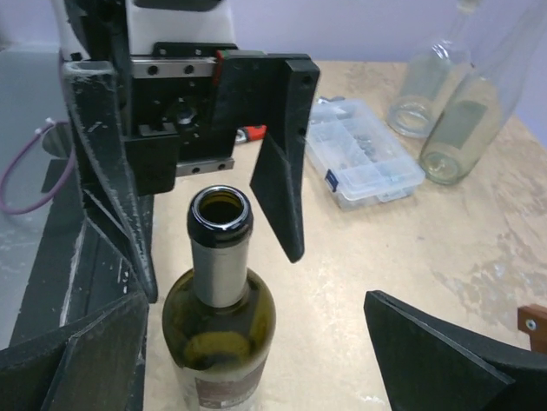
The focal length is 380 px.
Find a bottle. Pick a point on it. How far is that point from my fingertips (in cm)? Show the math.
Where the fingertips would meet: pixel (255, 300), depth ~ 14.6 cm
Bottle: pixel (218, 306), depth ~ 20.6 cm
Ahead = object depth - fingertip depth = 20.6 - 14.6 = 6.0 cm
Right of the fingertips ~ -2.2 cm
Down from the fingertips ~ 1.8 cm
Total distance = sqrt(ahead**2 + right**2 + down**2) = sqrt(6.0**2 + (-2.2)**2 + 1.8**2) = 6.6 cm
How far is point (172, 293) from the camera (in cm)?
23.4
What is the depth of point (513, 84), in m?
0.474
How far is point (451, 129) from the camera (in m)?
0.543
